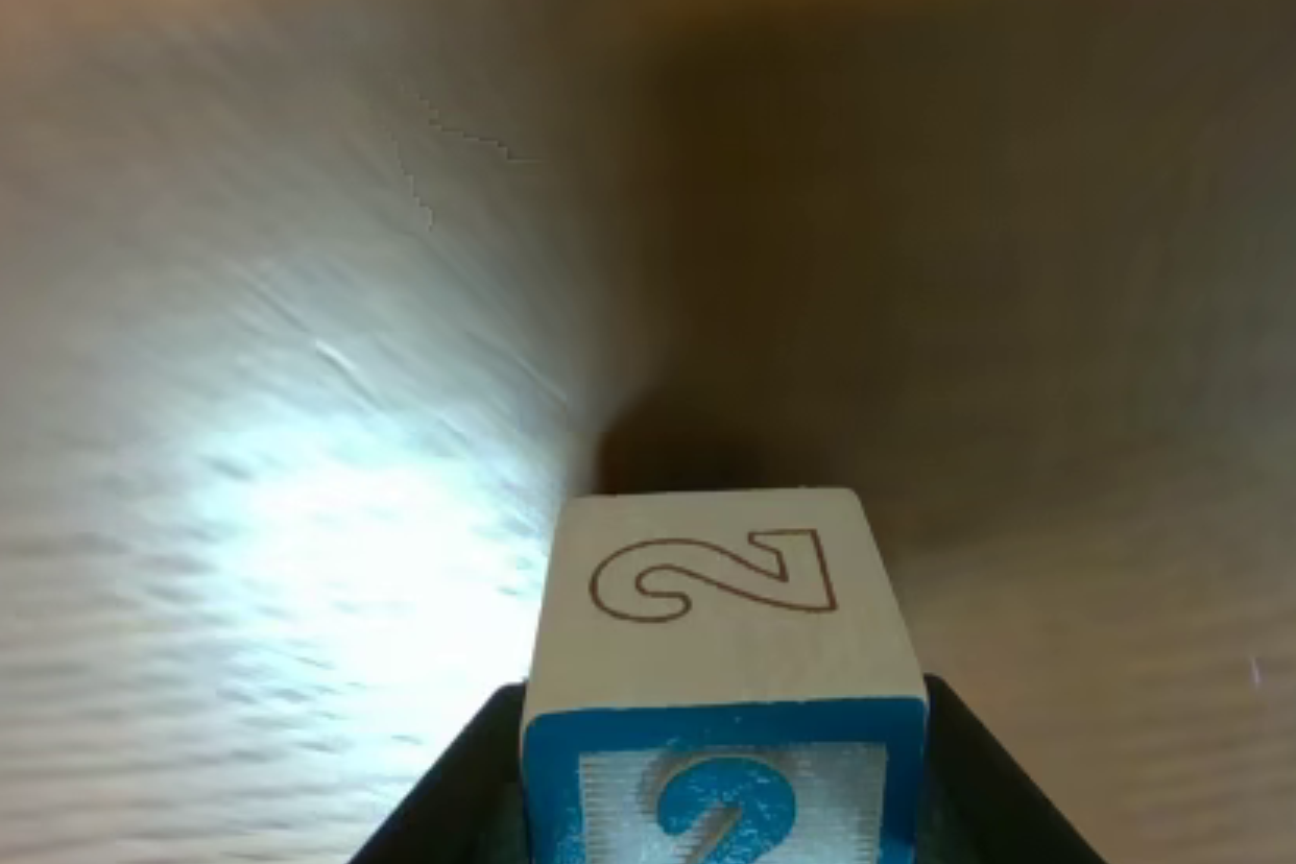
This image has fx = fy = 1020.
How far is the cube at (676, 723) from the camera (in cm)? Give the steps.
Physical size ≈ 2.9 cm
Edge pixels: (524, 723), (925, 723)
Size in pixels = 925 - 524 = 401 px
Depth = focal length * physical size / size in pixels = 1020 * 2.9 / 401 = 7.4 cm
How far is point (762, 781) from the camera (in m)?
0.076
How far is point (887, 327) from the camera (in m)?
0.103
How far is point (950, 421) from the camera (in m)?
0.107
